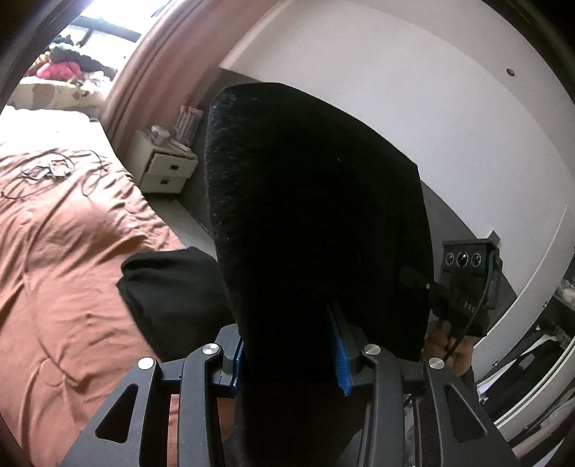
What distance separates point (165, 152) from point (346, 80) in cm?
119.7

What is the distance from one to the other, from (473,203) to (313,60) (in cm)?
129.2

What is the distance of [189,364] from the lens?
0.217 feet

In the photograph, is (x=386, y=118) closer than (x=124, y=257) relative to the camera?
No

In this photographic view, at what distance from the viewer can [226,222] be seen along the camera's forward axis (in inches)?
3.72

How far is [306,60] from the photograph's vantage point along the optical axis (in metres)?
1.054

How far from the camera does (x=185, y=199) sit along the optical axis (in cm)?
151.3

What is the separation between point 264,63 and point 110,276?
1577 mm

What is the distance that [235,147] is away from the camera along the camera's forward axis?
97 mm

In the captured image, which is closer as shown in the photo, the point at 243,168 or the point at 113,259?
the point at 243,168

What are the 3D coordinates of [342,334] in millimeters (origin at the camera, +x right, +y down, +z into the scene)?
(23, 37, 87)

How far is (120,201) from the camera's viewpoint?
1.665 ft

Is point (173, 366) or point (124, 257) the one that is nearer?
point (173, 366)

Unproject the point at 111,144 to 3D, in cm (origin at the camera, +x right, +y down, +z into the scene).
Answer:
(-117.2, -67.8, 98.9)

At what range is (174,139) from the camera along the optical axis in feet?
4.068

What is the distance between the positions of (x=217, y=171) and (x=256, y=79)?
157.9cm

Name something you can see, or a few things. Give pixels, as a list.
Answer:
- bed (64,230)
- black pants (316,223)

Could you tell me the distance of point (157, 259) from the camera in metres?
0.382
